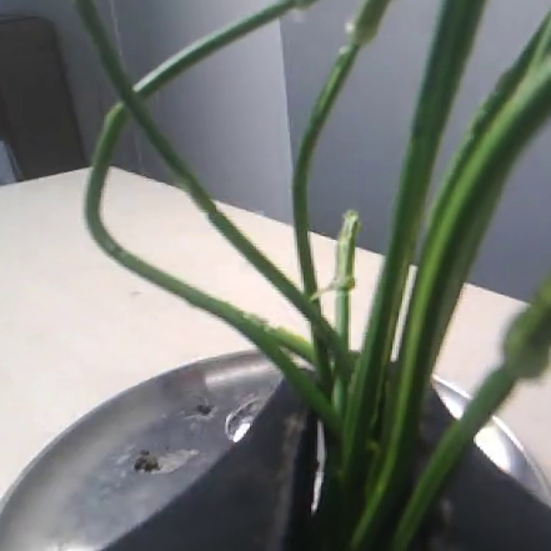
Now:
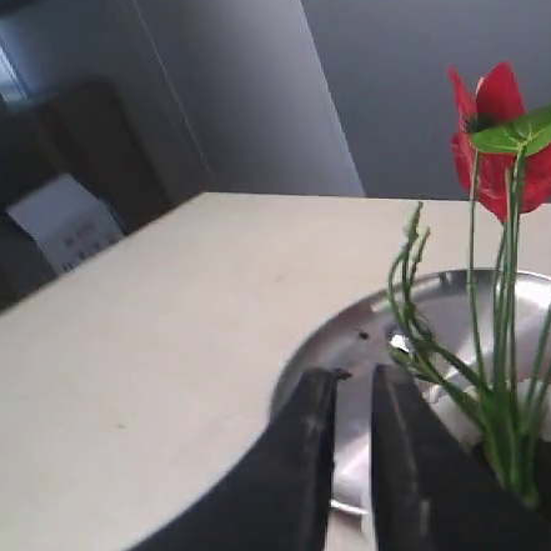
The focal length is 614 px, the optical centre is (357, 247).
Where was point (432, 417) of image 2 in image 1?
on the gripper
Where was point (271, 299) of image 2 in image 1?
[116, 317]
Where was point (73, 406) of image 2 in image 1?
out of view
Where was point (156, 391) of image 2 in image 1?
out of view
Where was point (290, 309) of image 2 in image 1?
[132, 338]
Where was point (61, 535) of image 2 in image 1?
out of view
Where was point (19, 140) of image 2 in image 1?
out of view
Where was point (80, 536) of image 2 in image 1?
out of view
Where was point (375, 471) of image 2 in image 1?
on the gripper
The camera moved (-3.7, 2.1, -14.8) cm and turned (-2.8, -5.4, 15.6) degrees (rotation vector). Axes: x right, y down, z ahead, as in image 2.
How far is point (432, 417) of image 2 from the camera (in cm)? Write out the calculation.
In image 1: it moves with the camera, so can't triangulate
Estimated depth ≈ 9.6 cm
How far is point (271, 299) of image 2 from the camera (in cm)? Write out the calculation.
In image 1: (116, 317)
Lens distortion: small
Corrected for the turn = (116, 317) rotated by (2.8, 5.4, -15.6) degrees = (204, 338)
Shift in x = 204 − 271 = -67 px
Pixels from centre = 204 − 357 = -153 px
Depth = (focal length × move right − pixels from centre × move ahead) ÷ shift = (614 × (-3.7) − (-153) × (-14.8)) ÷ (-67) = (-2271.8 − 2264.4) ÷ (-67) = -4536.2 ÷ (-67) = 67.7 cm
